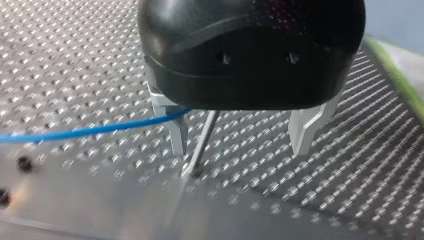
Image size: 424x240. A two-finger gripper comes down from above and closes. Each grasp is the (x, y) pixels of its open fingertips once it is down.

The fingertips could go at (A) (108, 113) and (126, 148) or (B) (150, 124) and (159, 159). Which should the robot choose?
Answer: A

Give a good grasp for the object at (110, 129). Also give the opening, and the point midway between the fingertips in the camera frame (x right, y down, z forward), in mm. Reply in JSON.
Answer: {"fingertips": [[80, 124], [85, 150]], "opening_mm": 31, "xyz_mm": [-114, 9, 264]}

